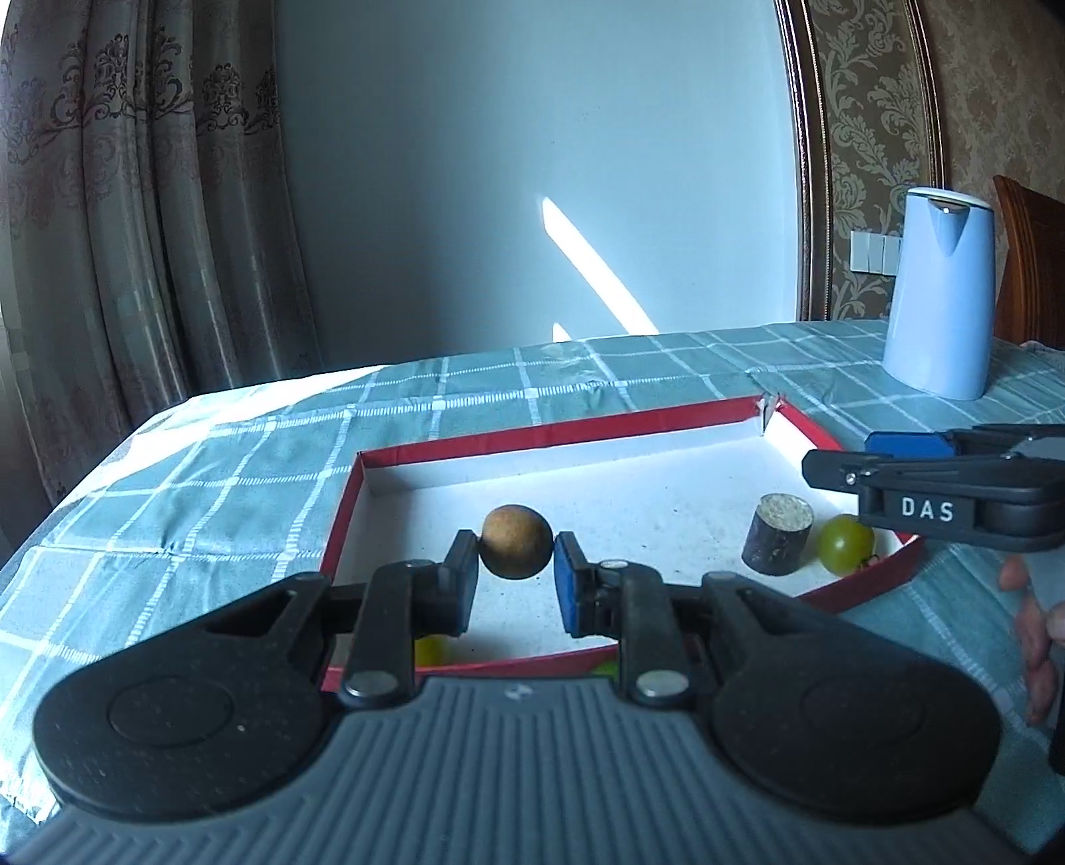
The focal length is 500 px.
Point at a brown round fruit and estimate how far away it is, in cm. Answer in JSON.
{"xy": [516, 545], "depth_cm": 13.1}
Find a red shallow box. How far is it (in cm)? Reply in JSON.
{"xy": [663, 488], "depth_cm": 32.5}
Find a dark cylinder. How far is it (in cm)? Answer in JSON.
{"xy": [782, 521], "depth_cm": 23.0}
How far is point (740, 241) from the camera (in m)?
0.99
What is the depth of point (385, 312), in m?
1.23
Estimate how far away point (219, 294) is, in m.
0.88
